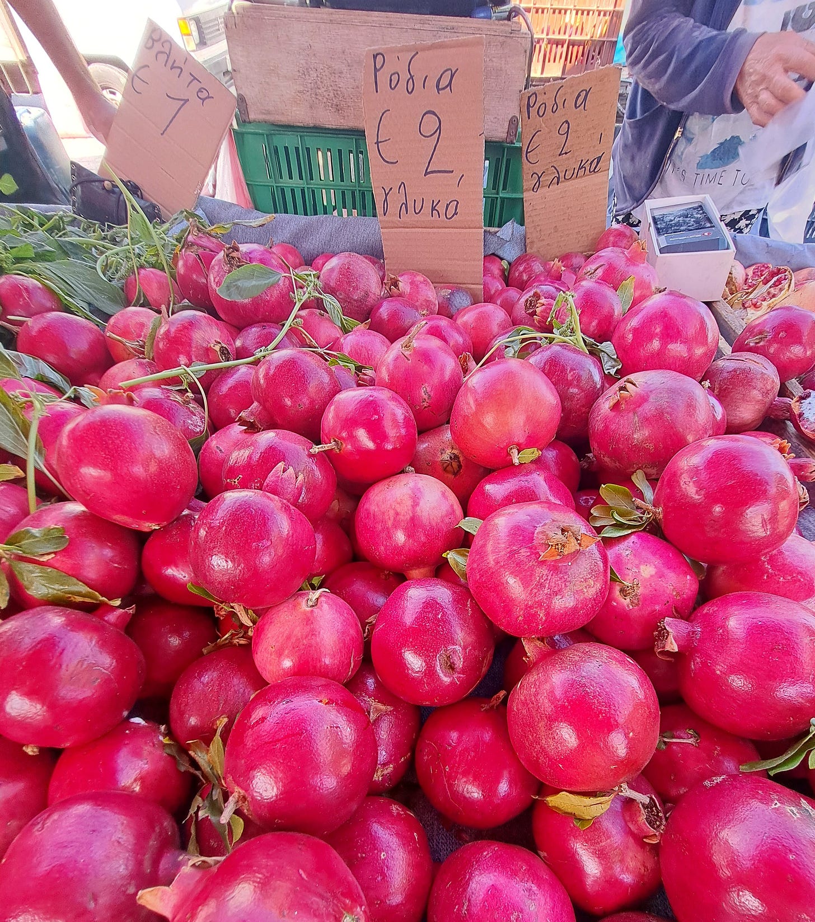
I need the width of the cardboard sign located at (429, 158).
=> about 13.2cm
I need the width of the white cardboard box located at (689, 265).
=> about 10.7cm
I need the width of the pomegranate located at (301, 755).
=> about 9.6cm
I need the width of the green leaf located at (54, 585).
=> about 2.0cm
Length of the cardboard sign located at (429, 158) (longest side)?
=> about 28.2cm
